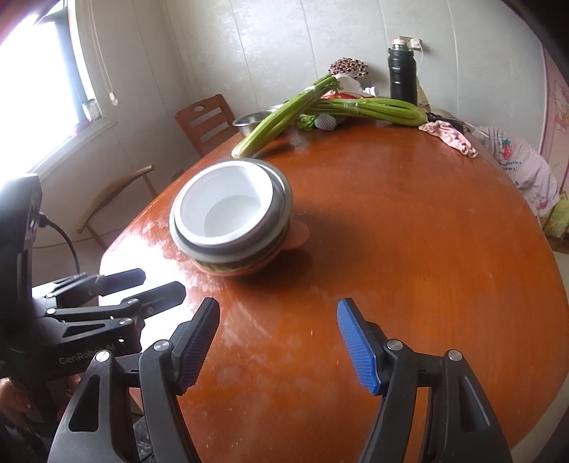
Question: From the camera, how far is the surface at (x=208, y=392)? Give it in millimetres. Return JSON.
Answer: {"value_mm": 159}

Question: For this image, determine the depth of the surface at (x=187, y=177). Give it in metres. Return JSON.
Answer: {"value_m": 0.508}

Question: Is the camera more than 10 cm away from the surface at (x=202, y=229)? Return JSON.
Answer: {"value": true}

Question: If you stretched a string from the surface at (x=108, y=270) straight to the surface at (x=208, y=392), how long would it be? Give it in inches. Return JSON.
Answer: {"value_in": 12.5}

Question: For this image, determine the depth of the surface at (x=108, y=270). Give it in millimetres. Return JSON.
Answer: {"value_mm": 319}

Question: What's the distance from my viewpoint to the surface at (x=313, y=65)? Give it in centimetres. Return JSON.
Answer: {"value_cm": 87.5}

